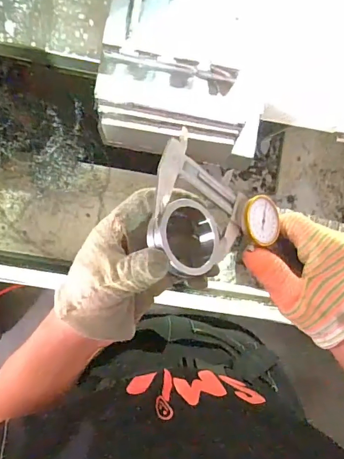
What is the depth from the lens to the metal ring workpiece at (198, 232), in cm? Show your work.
Edge pixels: (184, 197), (184, 277)
True span across the line of sight ≈ 5.4 cm
Span in the image = 277 − 197 = 80 px
Focal length ≈ 410 px
Depth = focal length × true span ÷ span in the image = 410 × 5.4 ÷ 80 = 27.7 cm
